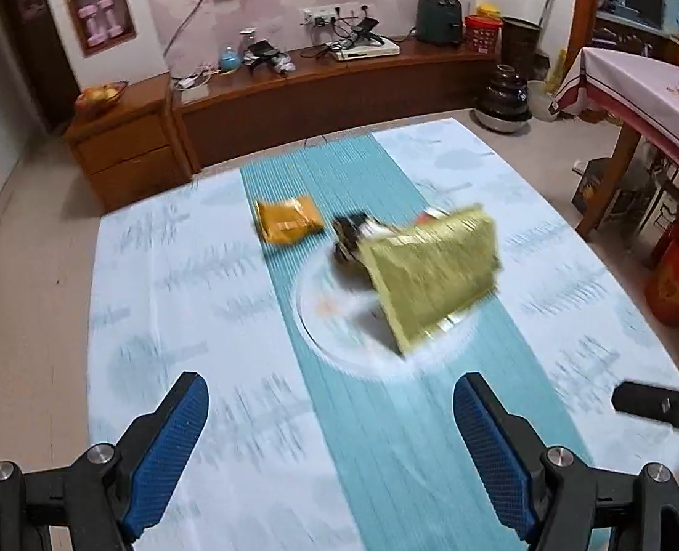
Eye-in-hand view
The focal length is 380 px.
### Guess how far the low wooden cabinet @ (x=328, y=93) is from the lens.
It's about 156.6 centimetres away.

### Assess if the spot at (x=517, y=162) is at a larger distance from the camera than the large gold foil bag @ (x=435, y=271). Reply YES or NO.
YES

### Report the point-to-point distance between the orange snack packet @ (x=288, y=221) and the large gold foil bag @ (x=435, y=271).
Roughly 18.3 centimetres in a straight line.

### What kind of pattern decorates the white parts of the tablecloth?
The white parts have a pale blue-grey leaf or branch pattern.

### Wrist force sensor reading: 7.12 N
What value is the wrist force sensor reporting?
7.12 N

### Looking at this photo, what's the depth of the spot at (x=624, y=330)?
I'd estimate 33.8 centimetres.

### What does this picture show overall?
A gripper with two blue-padded fingers faces a cloth-covered table holding a few shiny packets, with wooden cabinets and household items in the room behind.

